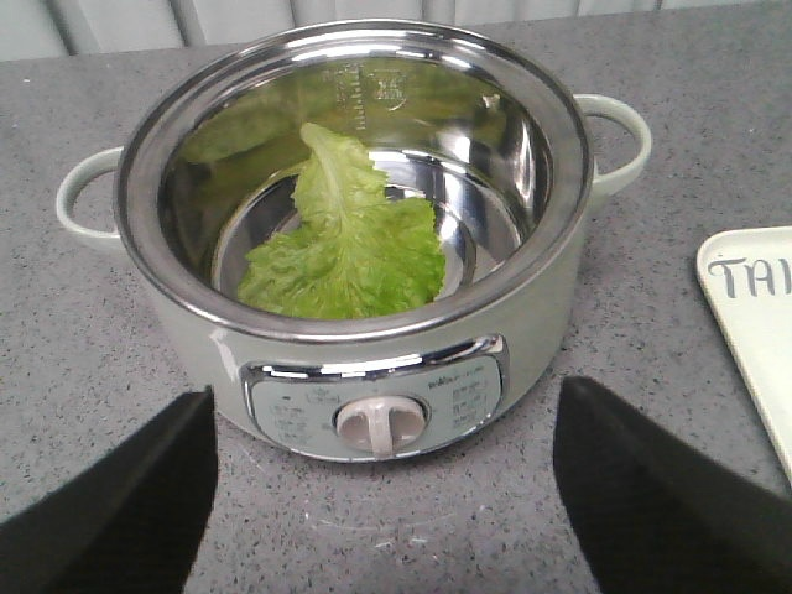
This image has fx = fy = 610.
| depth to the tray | 0.404 m |
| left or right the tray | right |
